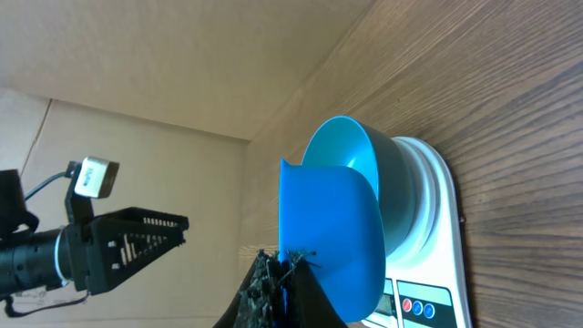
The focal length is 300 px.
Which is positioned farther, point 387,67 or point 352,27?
point 352,27

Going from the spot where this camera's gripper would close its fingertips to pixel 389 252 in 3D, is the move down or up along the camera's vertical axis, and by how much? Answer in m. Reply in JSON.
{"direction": "down", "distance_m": 0.052}

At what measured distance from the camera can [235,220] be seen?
0.99 m

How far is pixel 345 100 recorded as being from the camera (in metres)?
0.51

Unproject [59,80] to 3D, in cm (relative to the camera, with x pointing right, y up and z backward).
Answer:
(-56.6, 20.2, -72.3)

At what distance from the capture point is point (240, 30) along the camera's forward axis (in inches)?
21.48

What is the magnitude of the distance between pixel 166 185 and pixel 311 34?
64.6 cm

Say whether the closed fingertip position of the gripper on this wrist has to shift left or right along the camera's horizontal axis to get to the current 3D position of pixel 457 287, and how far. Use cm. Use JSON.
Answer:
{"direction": "right", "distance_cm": 14.6}

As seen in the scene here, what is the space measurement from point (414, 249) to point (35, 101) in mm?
1118

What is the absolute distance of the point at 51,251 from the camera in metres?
0.28

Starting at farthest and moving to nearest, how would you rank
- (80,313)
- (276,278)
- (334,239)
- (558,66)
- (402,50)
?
1. (80,313)
2. (402,50)
3. (558,66)
4. (334,239)
5. (276,278)

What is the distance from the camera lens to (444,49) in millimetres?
329

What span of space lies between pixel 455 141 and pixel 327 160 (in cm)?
14.6

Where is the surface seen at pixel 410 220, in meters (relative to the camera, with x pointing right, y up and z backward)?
(0.112, -0.053, -0.273)

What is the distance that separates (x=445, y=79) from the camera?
320 millimetres

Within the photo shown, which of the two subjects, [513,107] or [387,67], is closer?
[513,107]

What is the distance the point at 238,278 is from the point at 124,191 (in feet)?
1.44

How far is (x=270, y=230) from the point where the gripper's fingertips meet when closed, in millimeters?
659

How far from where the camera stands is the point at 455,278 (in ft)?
0.84

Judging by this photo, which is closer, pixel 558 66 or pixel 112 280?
pixel 558 66

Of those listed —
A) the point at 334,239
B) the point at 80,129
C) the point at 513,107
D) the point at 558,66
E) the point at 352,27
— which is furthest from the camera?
the point at 80,129

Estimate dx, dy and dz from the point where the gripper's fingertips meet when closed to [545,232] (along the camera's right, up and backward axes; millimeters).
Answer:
(191, -18, -124)

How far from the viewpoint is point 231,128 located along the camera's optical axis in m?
0.93

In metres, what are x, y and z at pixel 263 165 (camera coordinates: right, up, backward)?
(-0.073, -0.009, -0.861)

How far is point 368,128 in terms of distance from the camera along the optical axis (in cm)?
28.3

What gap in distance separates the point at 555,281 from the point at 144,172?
94.4 centimetres

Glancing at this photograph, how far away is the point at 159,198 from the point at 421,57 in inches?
32.21
